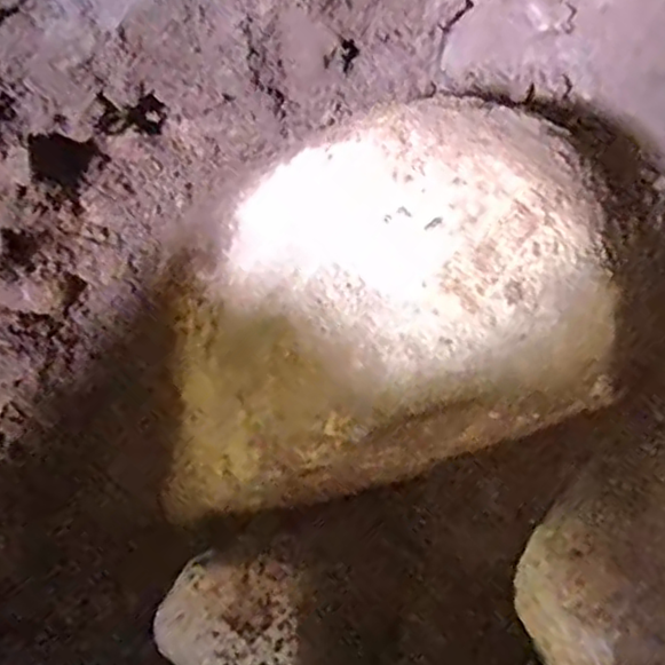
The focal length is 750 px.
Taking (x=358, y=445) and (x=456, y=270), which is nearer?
(x=456, y=270)

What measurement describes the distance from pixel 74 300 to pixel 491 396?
13.41 inches

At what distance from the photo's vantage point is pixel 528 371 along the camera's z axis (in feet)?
1.281

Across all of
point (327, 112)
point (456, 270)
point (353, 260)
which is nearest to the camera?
point (456, 270)

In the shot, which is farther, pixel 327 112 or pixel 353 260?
pixel 327 112

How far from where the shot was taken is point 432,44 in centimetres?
49.5

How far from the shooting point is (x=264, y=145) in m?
0.561

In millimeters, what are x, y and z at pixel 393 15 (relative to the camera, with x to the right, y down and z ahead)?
(40, -207, 479)

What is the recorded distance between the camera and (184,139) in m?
0.572

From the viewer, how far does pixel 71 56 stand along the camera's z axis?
1.512 feet

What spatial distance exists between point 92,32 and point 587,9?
30.1cm

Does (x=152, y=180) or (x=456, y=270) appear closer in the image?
(x=456, y=270)

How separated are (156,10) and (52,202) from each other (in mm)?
185

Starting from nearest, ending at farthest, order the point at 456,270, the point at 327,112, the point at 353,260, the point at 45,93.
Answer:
the point at 456,270 < the point at 353,260 < the point at 45,93 < the point at 327,112

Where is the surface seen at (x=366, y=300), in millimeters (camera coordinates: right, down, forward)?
(19, -18, 406)

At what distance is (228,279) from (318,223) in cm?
9.0

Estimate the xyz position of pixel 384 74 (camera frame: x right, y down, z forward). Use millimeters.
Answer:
(36, -179, 512)

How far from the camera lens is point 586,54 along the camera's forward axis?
0.462 m

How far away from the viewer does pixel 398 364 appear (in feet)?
1.294

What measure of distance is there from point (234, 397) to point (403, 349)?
136mm

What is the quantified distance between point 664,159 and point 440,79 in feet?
0.515

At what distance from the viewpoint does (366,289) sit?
0.408 m

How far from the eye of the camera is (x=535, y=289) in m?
0.377
